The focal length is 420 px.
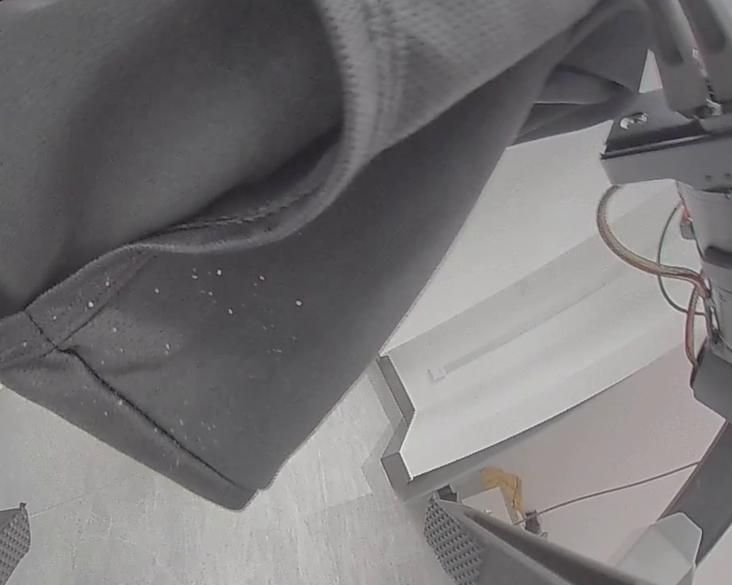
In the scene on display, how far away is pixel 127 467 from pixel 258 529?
363mm

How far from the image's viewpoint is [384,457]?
188.2 centimetres

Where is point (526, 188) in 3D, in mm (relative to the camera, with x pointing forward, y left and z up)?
(2491, -951, 589)

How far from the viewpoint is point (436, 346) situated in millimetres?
2766

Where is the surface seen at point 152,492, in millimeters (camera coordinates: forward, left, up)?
(573, 323, -329)

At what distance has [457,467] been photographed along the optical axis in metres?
1.796

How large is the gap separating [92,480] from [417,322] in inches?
86.03

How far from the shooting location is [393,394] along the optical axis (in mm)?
2821

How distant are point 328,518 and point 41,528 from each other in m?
0.874

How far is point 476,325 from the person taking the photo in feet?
8.908

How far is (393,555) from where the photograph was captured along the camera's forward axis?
1.406 metres

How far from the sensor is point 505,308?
267.9 cm

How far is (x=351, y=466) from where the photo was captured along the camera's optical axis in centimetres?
149.4

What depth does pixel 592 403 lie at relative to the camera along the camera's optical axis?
5.442ft

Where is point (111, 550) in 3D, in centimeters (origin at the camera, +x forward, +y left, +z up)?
(44.5, 32.2, -36.4)
